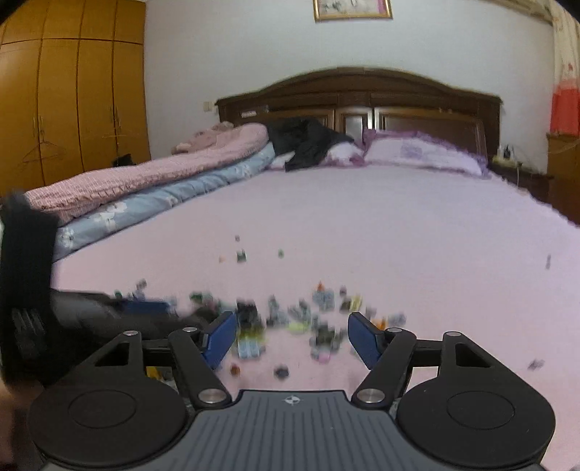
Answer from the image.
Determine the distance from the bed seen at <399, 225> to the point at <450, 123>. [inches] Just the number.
57.4
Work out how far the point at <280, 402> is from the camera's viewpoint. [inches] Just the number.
2.2
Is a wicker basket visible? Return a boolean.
False
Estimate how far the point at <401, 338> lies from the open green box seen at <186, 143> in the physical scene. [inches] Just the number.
Not found
